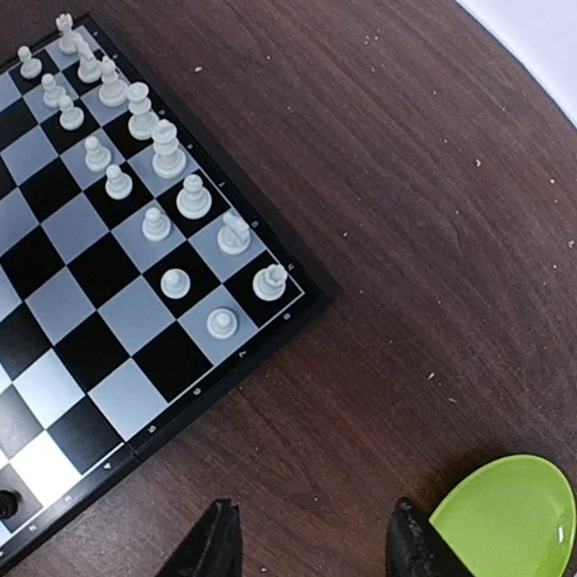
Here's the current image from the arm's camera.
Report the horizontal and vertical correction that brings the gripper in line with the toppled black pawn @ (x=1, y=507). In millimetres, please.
166mm left, 84mm down

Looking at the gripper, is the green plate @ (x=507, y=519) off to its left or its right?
right

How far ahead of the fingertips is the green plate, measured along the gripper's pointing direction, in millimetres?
101mm

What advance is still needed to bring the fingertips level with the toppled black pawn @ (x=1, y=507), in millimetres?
41mm

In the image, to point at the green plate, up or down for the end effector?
down

